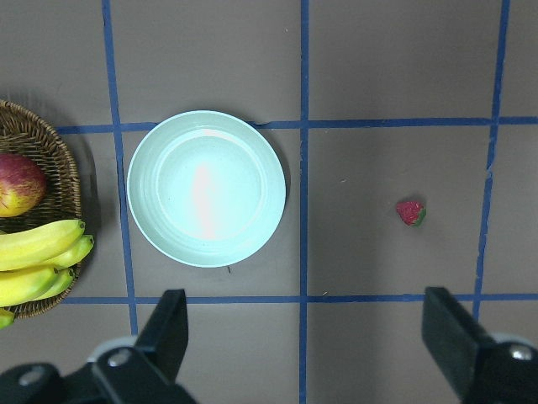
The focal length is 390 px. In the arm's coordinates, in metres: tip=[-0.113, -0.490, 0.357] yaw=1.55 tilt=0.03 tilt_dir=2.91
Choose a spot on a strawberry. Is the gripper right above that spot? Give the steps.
Strawberry: at (412, 210)
Going straight down, the gripper lands at: (289, 182)
Error right in the picture ≈ 0.152 m
Error up in the picture ≈ -0.035 m
Picture right, in the arm's axes = (cos(yaw), sin(yaw)) = (cos(1.55), sin(1.55)) = (0.021, 1.000)
Picture up, in the arm's axes = (-sin(yaw), cos(yaw)) = (-1.000, 0.021)
Move = error right * picture right + error up * picture up = 0.152 * (0.021, 1.000) + (-0.035) * (-1.000, 0.021) = (0.038, 0.151) m
New position = tip + move = (-0.113, -0.490) + (0.038, 0.151) = (-0.075, -0.339) m
Distance to move = sqrt(0.038^2 + 0.151^2) = 0.156 m
Lined up (within 0.02 m)? 0.156 >= 0.02, so no
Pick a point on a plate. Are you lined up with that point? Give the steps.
Plate: at (206, 185)
Going straight down, the gripper lands at: (289, 182)
Error right in the picture ≈ -0.107 m
Error up in the picture ≈ -0.001 m
Picture right, in the arm's axes = (cos(yaw), sin(yaw)) = (cos(1.55), sin(1.55)) = (0.021, 1.000)
Picture up, in the arm's axes = (-sin(yaw), cos(yaw)) = (-1.000, 0.021)
Move = error right * picture right + error up * picture up = -0.107 * (0.021, 1.000) + (-0.001) * (-1.000, 0.021) = (-0.001, -0.107) m
New position = tip + move = (-0.113, -0.490) + (-0.001, -0.107) = (-0.114, -0.597) m
Distance to move = sqrt((-0.001)^2 + (-0.107)^2) = 0.107 m
Lined up (within 0.02 m)? 0.107 >= 0.02, so no
